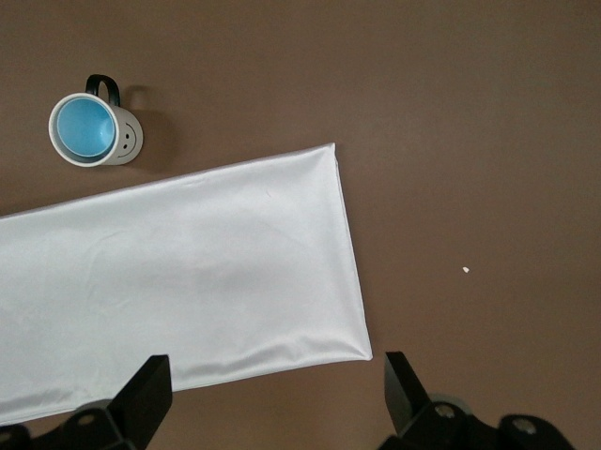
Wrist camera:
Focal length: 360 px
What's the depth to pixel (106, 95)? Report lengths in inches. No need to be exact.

22 in

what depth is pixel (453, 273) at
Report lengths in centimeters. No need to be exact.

58 cm

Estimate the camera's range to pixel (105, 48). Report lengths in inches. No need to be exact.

21 in

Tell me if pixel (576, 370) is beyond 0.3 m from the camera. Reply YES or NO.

YES

